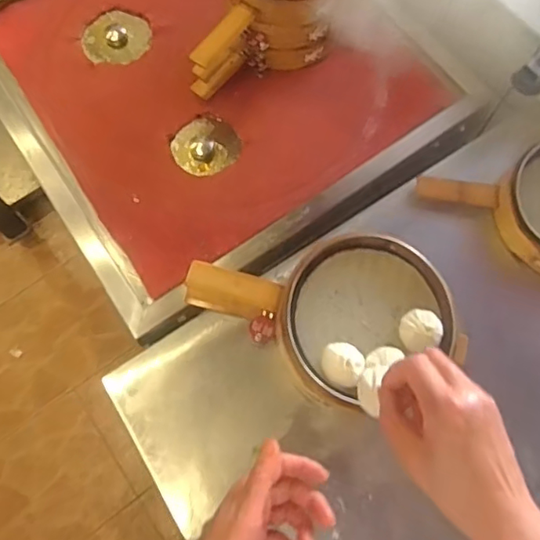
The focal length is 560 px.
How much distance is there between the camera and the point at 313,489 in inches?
20.29

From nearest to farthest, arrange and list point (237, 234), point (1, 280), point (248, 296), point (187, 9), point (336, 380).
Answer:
point (336, 380), point (248, 296), point (237, 234), point (187, 9), point (1, 280)

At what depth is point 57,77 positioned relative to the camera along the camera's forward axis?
0.82m

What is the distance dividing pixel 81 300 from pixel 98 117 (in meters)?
0.79

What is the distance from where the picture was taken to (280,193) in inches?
29.76

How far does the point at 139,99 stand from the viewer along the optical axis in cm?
81.2

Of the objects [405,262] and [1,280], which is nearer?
[405,262]

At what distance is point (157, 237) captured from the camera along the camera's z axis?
741mm

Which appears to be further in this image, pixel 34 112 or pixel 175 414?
pixel 34 112

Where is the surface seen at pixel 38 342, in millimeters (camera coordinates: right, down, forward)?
(-595, 177, 1465)

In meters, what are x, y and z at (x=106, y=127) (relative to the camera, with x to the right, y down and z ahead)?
(-0.240, -0.211, 0.793)

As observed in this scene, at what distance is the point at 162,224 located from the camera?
74.7cm

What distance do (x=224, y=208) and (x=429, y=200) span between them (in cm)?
27.3

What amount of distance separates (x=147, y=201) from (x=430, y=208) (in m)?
0.38

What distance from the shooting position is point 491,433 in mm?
404

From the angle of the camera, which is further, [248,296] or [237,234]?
[237,234]

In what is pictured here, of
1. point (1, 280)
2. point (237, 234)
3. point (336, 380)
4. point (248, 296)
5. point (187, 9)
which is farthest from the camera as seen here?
point (1, 280)

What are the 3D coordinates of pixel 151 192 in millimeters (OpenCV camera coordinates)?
(-164, -110, 765)

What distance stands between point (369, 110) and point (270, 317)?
35.5 centimetres

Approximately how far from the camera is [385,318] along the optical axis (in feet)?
1.99

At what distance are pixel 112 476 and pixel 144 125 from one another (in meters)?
0.90

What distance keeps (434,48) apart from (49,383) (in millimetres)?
1174

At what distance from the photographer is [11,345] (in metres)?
1.47
